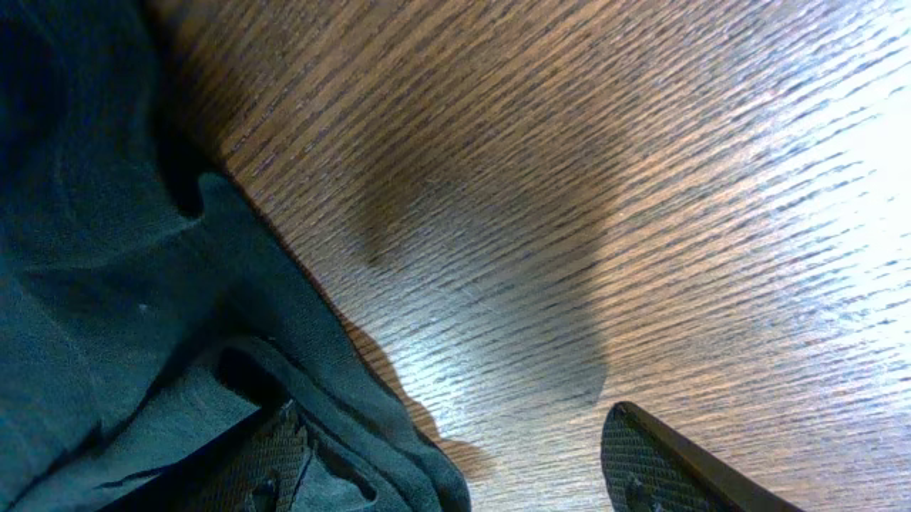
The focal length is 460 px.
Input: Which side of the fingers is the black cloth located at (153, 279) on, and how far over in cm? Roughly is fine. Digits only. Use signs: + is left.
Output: 7
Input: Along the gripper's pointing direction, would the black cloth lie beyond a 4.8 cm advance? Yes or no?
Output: no
